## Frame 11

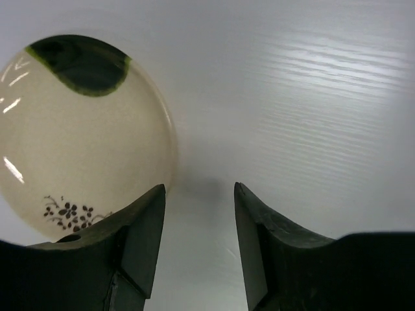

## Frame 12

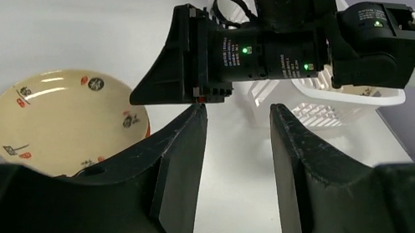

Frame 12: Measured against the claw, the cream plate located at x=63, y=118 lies left.
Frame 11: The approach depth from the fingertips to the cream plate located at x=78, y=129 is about 55 mm.
